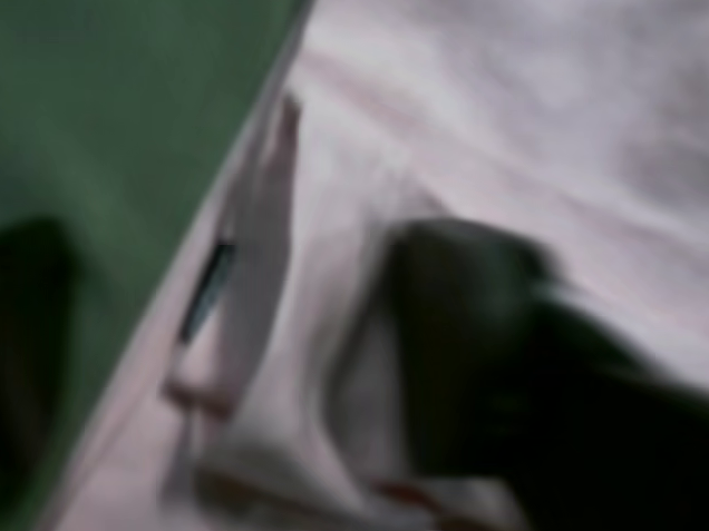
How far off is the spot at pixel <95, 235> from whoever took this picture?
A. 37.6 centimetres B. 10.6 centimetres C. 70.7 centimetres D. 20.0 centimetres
B
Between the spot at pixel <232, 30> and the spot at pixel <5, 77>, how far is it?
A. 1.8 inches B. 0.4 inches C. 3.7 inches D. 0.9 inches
A
